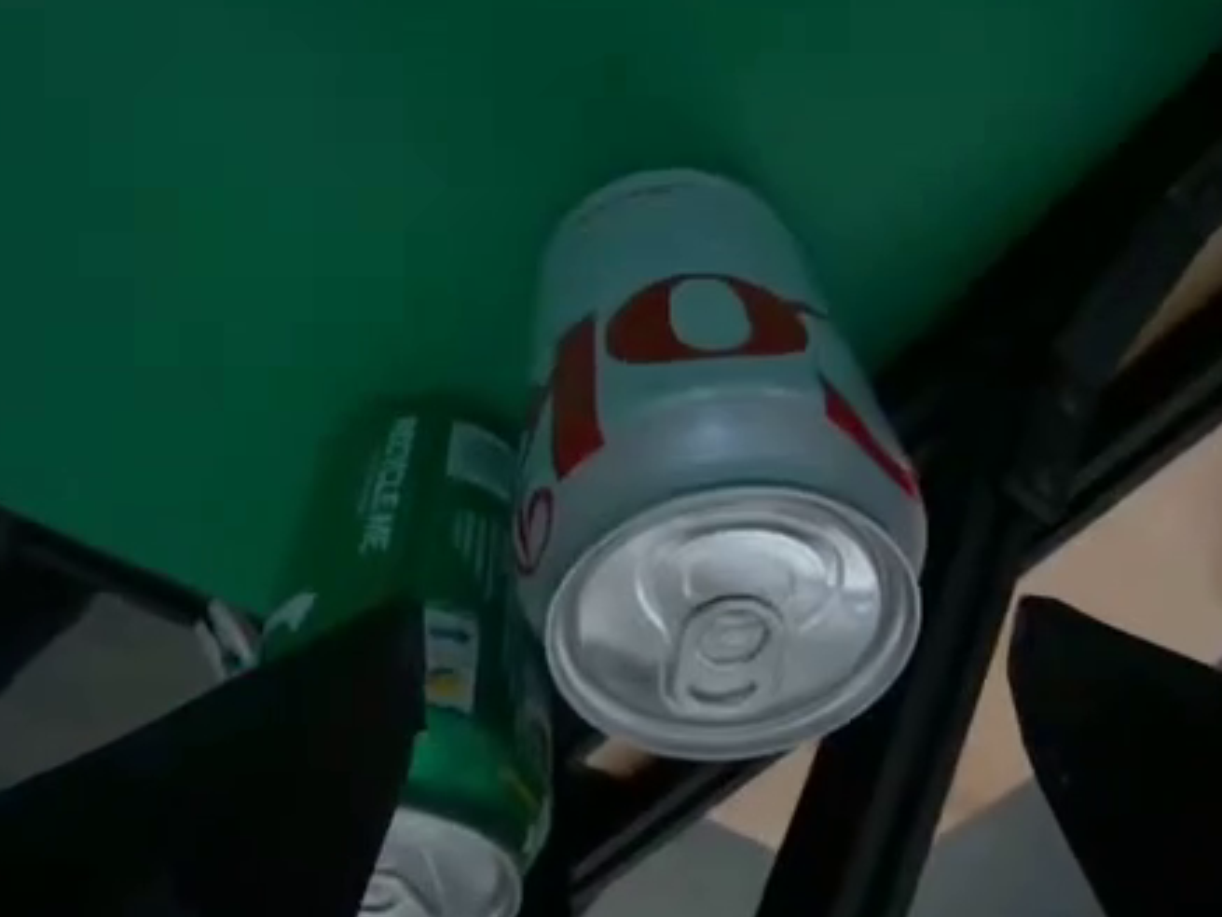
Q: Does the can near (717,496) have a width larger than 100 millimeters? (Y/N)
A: N
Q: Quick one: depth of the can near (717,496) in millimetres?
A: Depth: 126 millimeters.
